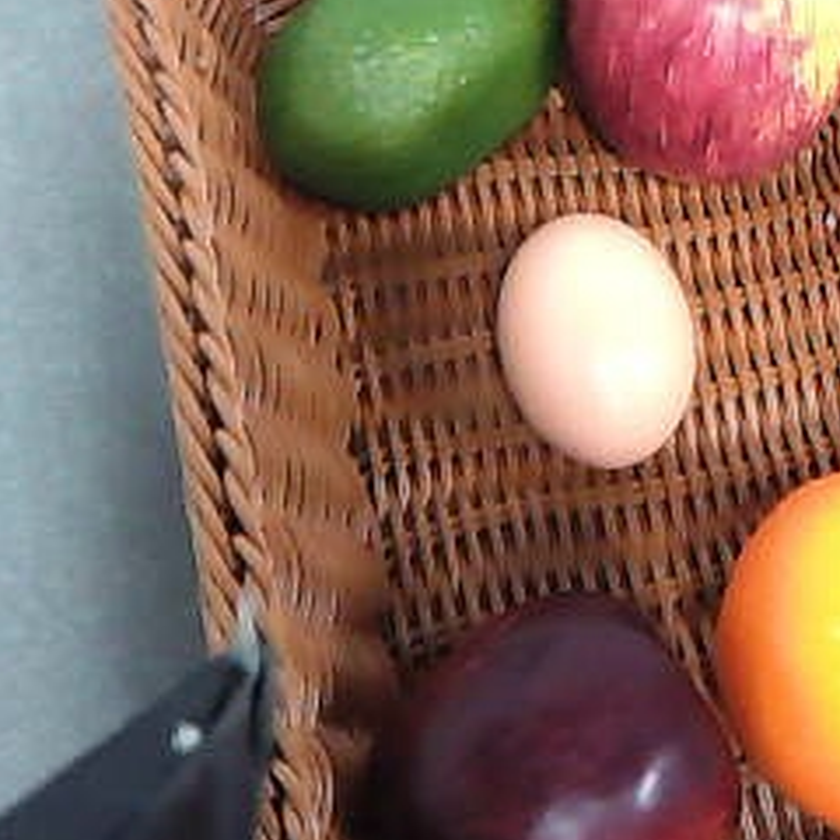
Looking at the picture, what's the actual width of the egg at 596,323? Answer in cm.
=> 4.3
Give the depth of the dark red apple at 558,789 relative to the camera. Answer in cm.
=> 27.6
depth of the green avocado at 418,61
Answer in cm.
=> 35.3
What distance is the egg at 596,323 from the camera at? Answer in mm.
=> 344
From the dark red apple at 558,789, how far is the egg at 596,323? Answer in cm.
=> 10.5
